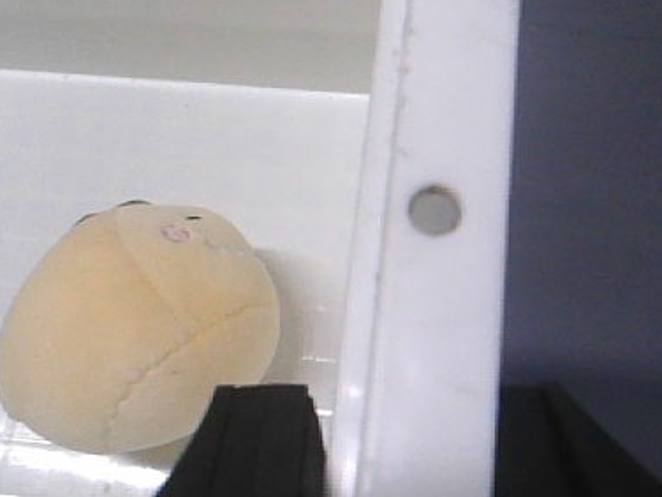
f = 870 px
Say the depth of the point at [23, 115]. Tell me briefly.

Around 368 mm.

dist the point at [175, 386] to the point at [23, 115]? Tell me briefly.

159 mm or so.

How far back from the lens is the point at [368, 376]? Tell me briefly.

About 89 mm from the camera.

